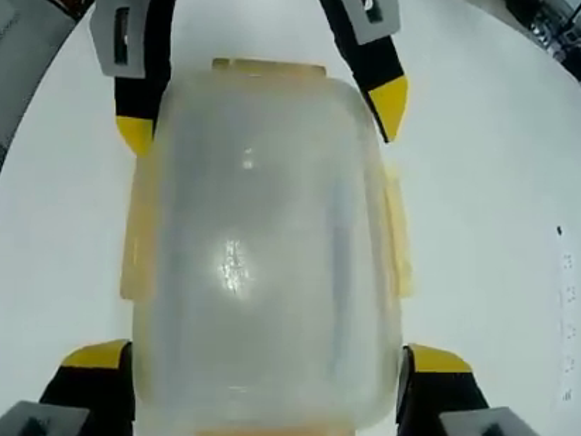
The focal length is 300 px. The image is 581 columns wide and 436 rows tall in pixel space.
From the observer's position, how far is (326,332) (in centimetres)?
15.5

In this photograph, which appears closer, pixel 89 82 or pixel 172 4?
pixel 172 4

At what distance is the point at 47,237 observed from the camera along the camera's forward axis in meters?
0.159

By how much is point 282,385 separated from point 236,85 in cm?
17.2

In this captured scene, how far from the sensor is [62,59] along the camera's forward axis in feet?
0.681

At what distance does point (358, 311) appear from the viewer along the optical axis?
15.9cm

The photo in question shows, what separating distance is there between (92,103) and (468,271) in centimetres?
34.4

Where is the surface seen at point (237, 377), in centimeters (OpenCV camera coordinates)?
(-2.6, 8.5, 14.0)

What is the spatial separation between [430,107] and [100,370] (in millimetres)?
318

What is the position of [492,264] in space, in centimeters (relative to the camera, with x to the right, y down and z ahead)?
(18.0, 4.3, 21.8)

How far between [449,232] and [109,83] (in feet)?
1.035

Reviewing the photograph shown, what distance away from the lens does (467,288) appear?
0.206 meters

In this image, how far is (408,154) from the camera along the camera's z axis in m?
0.234

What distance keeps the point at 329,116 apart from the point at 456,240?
0.145 m

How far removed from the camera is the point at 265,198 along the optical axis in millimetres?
171

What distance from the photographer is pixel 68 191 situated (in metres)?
0.172

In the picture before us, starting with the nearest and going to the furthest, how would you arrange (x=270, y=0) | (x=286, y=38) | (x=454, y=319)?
1. (x=454, y=319)
2. (x=286, y=38)
3. (x=270, y=0)

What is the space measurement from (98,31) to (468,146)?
31.0cm

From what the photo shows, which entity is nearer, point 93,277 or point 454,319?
point 93,277

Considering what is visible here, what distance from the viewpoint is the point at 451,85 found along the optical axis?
0.933 ft

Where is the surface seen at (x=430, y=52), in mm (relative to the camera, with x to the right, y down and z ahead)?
(180, -200, 299)

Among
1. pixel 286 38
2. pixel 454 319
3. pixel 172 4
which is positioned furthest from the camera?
pixel 286 38

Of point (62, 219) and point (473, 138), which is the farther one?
point (473, 138)
